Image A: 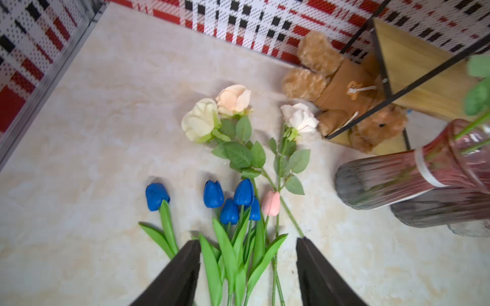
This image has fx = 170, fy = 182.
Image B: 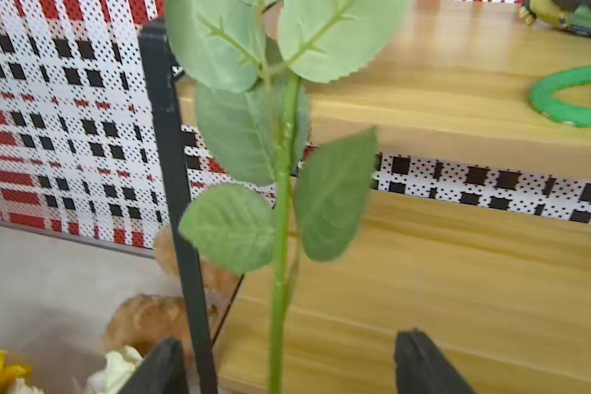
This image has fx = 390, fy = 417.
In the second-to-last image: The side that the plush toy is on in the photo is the right.
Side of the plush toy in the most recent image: right.
